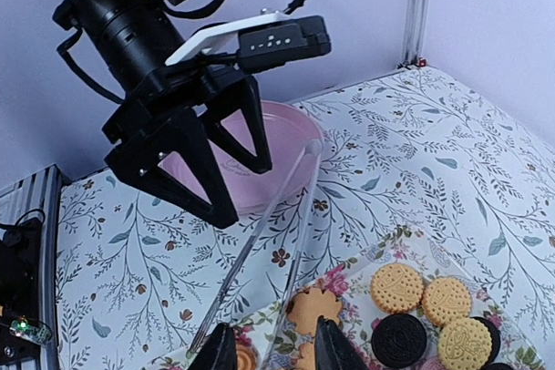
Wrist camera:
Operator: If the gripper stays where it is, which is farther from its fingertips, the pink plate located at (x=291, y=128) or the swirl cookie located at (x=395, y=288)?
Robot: The pink plate
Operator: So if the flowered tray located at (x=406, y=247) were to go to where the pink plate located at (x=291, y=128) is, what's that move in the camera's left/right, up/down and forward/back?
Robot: 0.106m to the left, then 0.131m up, then 0.128m forward
